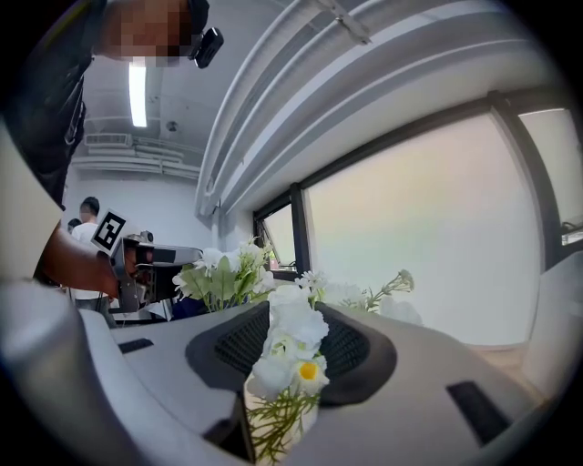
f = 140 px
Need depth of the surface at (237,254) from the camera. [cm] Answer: 21.0
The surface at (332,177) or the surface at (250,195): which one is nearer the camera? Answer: surface at (332,177)
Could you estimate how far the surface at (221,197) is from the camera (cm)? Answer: 201.4
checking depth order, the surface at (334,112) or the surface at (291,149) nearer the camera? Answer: surface at (334,112)
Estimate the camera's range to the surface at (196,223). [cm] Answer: 210.0
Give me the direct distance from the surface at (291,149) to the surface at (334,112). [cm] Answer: 39.1
